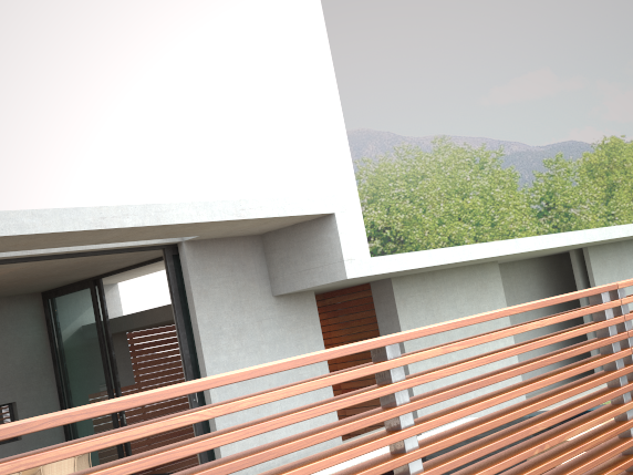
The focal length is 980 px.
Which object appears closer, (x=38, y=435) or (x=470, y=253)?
(x=470, y=253)

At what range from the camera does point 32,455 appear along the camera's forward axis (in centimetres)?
253

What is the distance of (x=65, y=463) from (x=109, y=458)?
396 cm

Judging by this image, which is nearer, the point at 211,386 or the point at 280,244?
the point at 211,386

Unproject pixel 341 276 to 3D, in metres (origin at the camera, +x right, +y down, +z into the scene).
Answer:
(0.35, 0.53, 13.41)

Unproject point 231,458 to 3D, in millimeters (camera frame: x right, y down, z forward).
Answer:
(-256, 679, 3052)

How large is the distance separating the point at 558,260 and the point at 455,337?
23.0 ft

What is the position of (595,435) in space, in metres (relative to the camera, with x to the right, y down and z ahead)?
(1.33, 0.95, 4.58)

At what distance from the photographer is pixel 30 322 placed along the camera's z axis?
1699cm

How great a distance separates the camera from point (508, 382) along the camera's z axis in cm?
1821

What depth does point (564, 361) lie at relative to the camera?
22.6m

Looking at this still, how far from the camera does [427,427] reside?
3.64 meters

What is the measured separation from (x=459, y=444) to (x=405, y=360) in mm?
9050

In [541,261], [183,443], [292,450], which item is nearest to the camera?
[183,443]

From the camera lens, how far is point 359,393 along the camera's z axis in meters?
3.45

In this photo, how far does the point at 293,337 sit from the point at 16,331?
514cm

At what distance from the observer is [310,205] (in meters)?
13.1

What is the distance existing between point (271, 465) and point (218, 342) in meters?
1.89

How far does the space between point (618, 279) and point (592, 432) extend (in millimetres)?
18394

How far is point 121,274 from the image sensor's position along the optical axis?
16621 mm

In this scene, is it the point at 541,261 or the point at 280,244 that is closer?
the point at 280,244

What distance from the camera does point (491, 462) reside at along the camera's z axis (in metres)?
3.99

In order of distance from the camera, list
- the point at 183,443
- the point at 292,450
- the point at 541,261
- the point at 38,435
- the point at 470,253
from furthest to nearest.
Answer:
the point at 541,261
the point at 38,435
the point at 470,253
the point at 292,450
the point at 183,443
